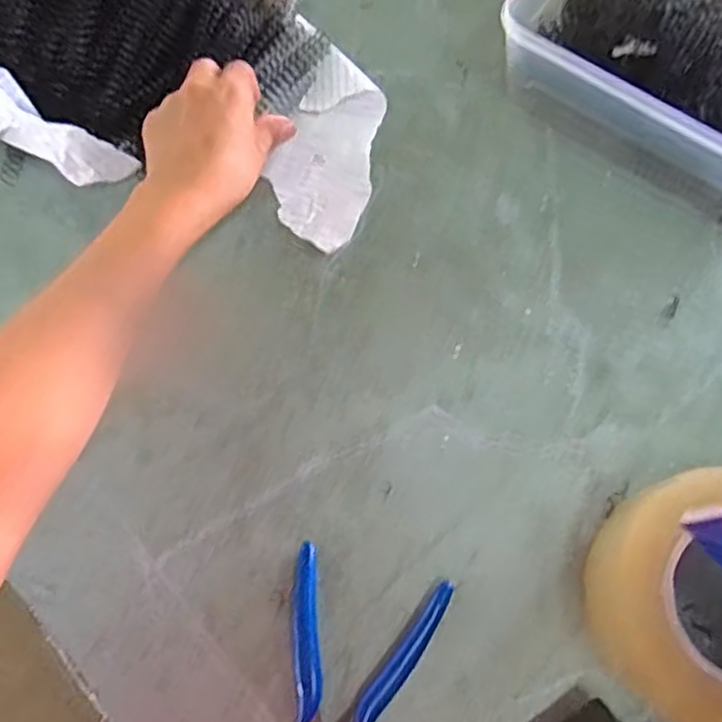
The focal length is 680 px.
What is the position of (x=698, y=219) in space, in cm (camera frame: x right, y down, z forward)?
(23.0, -9.6, 44.8)

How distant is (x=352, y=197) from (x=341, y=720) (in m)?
0.319

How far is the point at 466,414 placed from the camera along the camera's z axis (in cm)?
41.1

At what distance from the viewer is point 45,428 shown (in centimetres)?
32.6

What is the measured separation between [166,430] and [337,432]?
0.341 ft

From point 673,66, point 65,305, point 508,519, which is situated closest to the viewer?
point 65,305

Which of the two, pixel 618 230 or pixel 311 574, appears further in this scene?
pixel 618 230

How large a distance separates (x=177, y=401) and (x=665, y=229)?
33.9 centimetres

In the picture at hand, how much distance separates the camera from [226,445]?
41.4 centimetres

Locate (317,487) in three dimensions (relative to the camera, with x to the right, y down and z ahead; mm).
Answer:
(-25, 74, 402)

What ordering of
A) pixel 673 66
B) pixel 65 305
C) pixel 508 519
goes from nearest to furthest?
pixel 65 305 → pixel 508 519 → pixel 673 66

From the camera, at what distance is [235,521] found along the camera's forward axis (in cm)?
39.9

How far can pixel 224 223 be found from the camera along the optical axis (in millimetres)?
456

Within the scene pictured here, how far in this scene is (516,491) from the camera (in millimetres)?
395

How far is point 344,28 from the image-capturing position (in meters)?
0.517

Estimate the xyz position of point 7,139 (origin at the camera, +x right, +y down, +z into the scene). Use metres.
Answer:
(-0.214, -0.135, 0.421)

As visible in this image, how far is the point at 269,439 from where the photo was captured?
1.356 feet

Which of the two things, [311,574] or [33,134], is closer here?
[311,574]

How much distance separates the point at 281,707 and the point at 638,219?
373 mm

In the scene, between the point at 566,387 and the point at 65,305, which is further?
the point at 566,387

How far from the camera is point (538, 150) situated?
47.7 cm

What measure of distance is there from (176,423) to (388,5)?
362 mm
